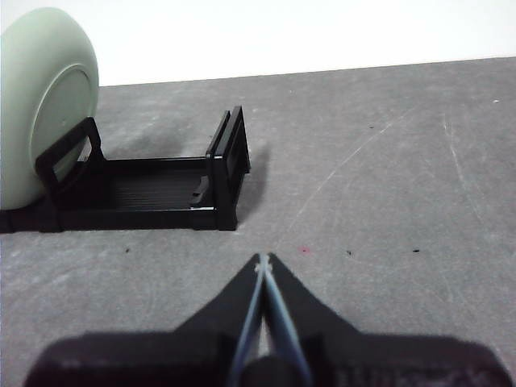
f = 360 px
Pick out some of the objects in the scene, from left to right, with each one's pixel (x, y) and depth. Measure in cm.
light green bowl: [49, 75], 30.1 cm
black dish rack: [198, 193], 36.4 cm

